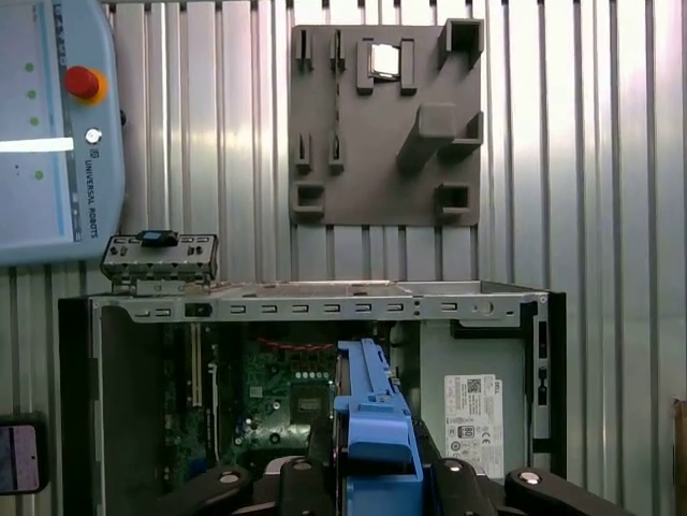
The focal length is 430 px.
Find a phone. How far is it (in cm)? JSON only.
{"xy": [23, 440], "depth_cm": 46.0}
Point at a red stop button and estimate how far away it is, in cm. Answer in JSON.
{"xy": [82, 83], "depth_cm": 40.8}
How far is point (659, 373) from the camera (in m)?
0.47
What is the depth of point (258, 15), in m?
0.47
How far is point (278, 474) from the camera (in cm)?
10.9
